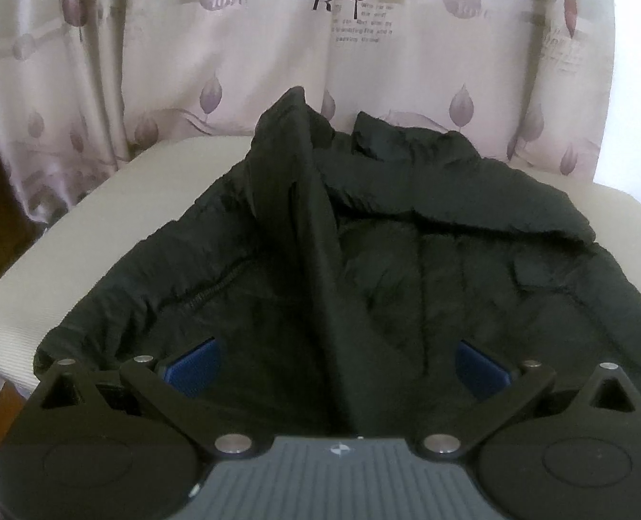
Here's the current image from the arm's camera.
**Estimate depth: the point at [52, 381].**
7.1 centimetres

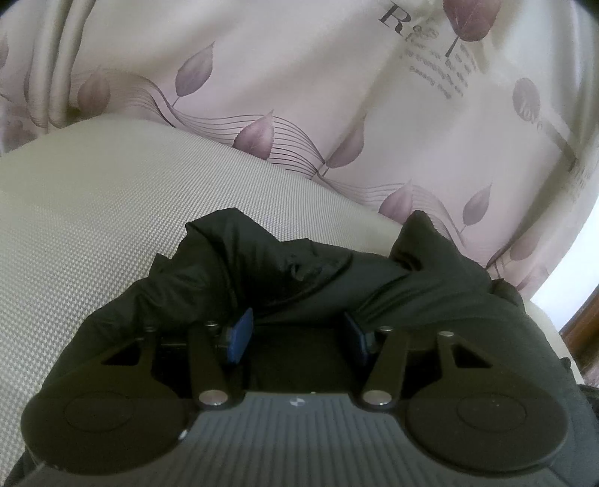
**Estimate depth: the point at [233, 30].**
28.4 centimetres

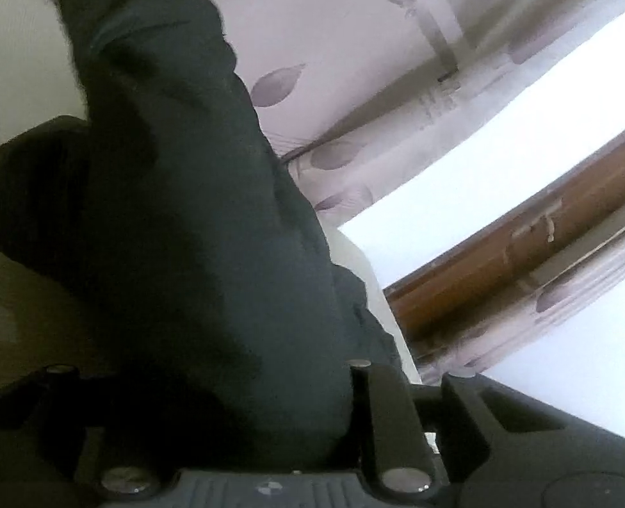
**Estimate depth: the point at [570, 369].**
177.9 centimetres

